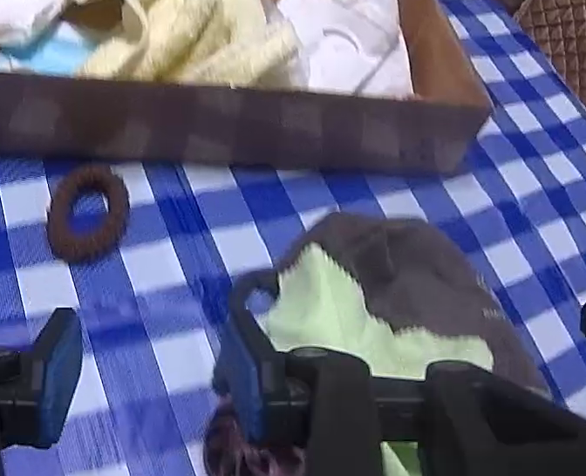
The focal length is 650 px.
From the camera's point of view, is the cardboard tray seen at (201,127) more than 200 millimeters away? Write 1 for yes and 0 for no.
1
How far away does pixel (121,129) sit from the point where this was shot?
approximately 340 millimeters
What is the depth value of the yellow towel seen at (174,5)?
approximately 366 millimeters
depth from camera for the white cloth seen at (349,31)
approximately 450 millimeters
